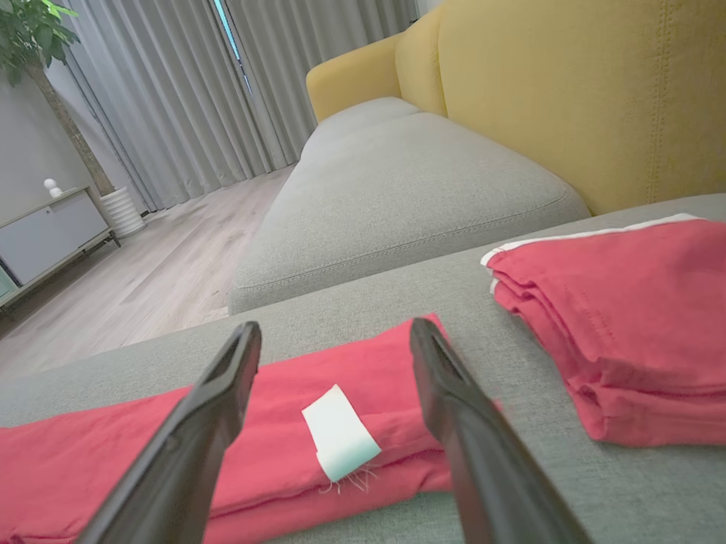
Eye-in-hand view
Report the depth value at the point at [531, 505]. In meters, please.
about 0.057 m
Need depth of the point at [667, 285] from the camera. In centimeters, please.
about 19.8 cm
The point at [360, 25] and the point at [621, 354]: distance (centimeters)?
about 361.2 cm
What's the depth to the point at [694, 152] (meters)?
about 0.440 m
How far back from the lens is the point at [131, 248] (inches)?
about 103.2 in
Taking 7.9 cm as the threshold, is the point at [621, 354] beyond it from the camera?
yes
